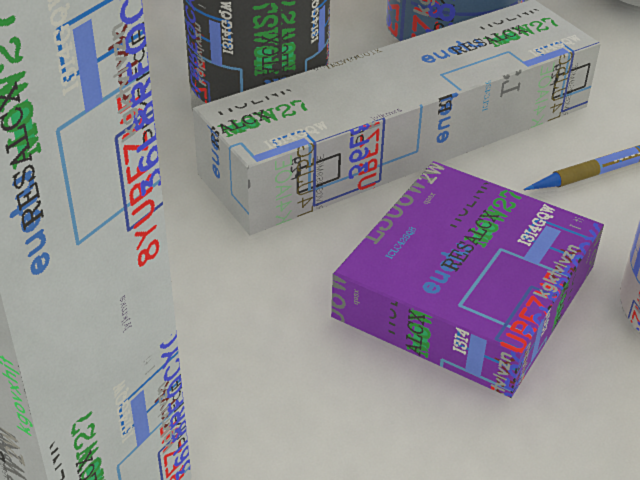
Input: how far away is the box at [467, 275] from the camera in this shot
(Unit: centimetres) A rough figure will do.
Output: Looks like 41cm.
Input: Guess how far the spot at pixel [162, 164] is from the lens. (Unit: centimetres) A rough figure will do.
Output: It's roughly 50cm from the lens.
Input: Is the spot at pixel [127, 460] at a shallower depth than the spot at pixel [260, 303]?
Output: Yes
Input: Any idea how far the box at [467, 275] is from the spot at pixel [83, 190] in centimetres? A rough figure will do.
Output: Estimated: 19cm.
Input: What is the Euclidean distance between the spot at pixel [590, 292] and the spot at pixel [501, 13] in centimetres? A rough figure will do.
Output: It's about 16cm.
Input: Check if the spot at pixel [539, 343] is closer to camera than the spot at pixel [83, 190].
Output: No
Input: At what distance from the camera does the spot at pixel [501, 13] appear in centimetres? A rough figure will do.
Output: I'd estimate 53cm.
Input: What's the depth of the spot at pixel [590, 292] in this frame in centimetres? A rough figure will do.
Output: It's about 44cm away.
